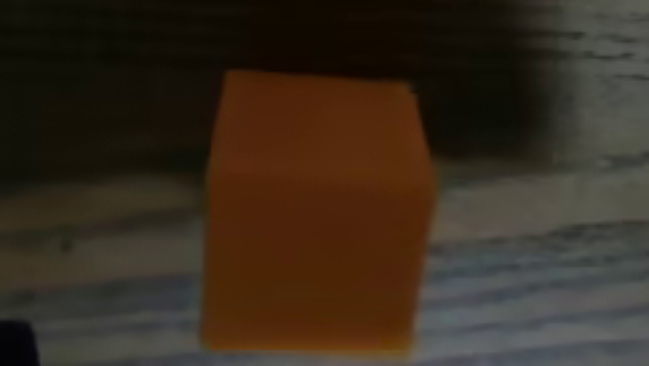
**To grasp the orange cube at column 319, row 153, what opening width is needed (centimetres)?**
2.4 centimetres

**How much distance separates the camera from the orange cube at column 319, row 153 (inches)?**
3.9 inches

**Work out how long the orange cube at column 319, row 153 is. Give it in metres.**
0.034 metres

